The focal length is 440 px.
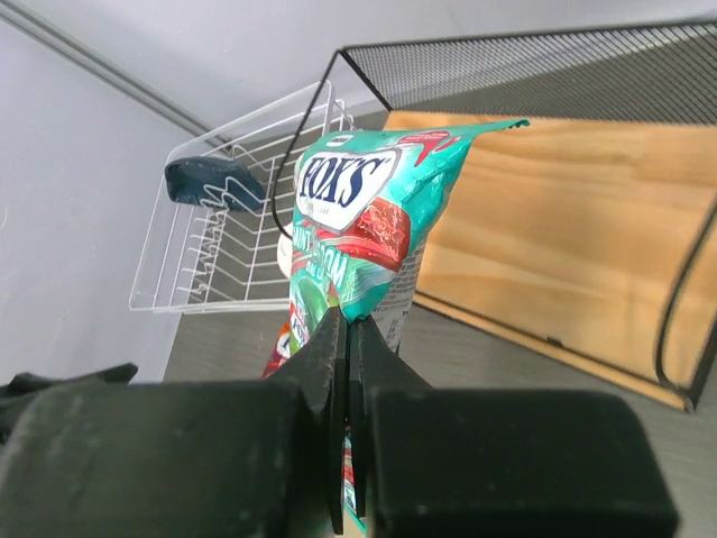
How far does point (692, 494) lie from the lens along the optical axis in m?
0.33

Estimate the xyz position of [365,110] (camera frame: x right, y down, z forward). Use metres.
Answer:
(0.011, -0.250, 0.693)

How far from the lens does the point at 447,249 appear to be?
1.093 feet

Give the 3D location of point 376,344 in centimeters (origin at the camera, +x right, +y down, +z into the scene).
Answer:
(0.4, 1.8, 10.7)

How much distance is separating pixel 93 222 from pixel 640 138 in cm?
81.9

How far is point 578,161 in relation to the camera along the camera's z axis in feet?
0.96

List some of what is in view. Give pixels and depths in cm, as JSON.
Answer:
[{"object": "teal-green candy bag", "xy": [352, 236], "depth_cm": 12.5}]

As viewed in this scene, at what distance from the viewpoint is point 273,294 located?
687 mm

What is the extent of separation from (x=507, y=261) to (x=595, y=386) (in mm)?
181

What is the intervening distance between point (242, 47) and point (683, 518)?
2.454 feet

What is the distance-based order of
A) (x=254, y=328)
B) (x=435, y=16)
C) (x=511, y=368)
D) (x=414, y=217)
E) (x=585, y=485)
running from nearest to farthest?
(x=585, y=485), (x=414, y=217), (x=511, y=368), (x=435, y=16), (x=254, y=328)

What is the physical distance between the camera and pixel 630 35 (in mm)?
230

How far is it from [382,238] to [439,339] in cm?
39.8

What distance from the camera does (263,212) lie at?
75.5 centimetres

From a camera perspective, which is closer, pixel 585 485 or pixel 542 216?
pixel 585 485

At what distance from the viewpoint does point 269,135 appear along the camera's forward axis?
0.82 metres

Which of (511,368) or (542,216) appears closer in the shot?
(542,216)

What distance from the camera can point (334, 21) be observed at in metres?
0.57
